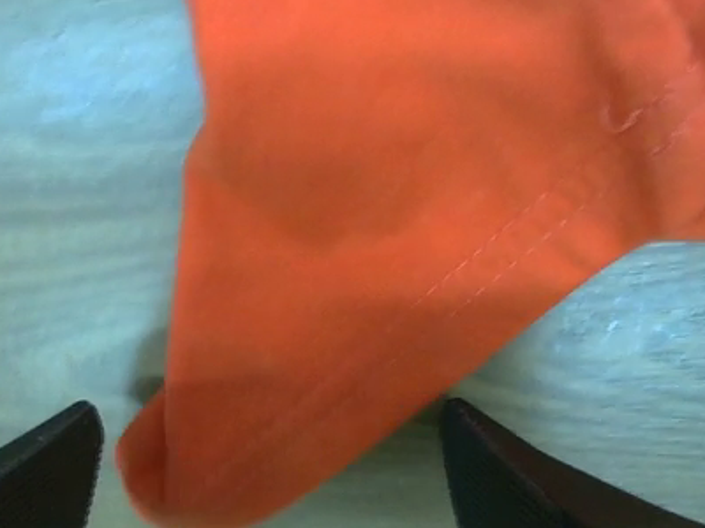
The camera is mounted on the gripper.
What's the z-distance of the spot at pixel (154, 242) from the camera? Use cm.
around 15cm
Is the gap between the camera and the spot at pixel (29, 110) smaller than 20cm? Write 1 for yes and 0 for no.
1
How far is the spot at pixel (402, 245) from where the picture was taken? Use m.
around 0.14m
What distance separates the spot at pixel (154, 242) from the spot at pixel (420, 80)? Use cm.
around 7cm
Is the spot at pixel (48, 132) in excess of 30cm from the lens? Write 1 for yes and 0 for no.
0
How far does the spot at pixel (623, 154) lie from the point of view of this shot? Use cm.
around 11cm
